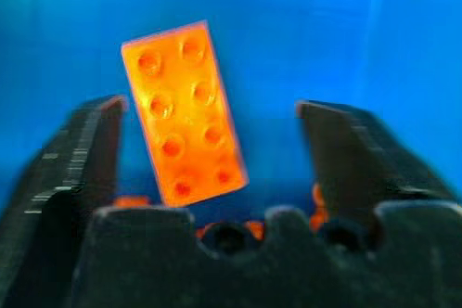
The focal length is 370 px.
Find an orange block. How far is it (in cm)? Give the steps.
Location: (178, 92)
Endpoints: (162, 33), (208, 198)
Size in the image = √((208 - 162)² + (198 - 33)²) = 171 px
Real size ≈ 6.0 cm
Depth = focal length · real size / size in the image = 370 · 6.0 / 171 = 13.0 cm
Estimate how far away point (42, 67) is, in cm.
13.7
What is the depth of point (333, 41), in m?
0.151
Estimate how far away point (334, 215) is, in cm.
8.6
